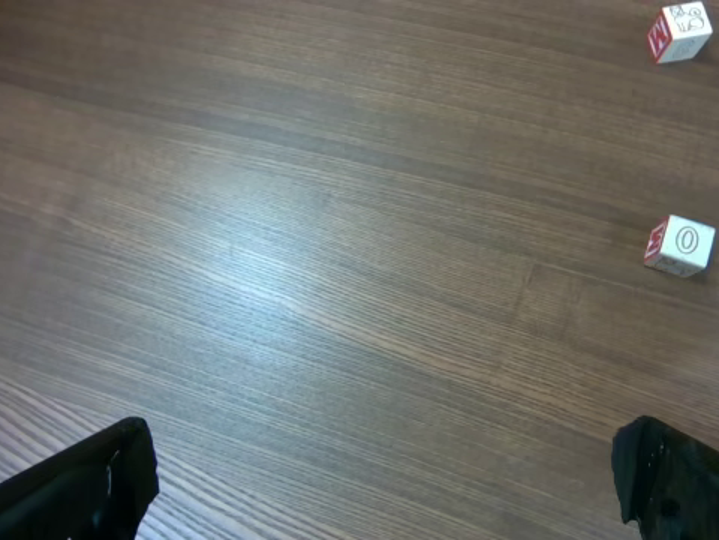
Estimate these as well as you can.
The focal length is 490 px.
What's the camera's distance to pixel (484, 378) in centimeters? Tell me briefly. The depth at pixel (484, 378) is 33.3 cm.
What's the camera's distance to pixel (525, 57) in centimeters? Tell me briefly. The depth at pixel (525, 57) is 40.1 cm.
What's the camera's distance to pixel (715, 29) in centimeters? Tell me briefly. The depth at pixel (715, 29) is 38.2 cm.
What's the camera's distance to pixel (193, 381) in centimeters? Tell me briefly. The depth at pixel (193, 381) is 36.5 cm.
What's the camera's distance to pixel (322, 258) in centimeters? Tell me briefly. The depth at pixel (322, 258) is 37.6 cm.
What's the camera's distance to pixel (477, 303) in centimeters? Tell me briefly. The depth at pixel (477, 303) is 34.9 cm.
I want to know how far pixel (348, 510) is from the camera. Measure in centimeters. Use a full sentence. In this image, the depth of pixel (348, 510) is roughly 32.4 cm.
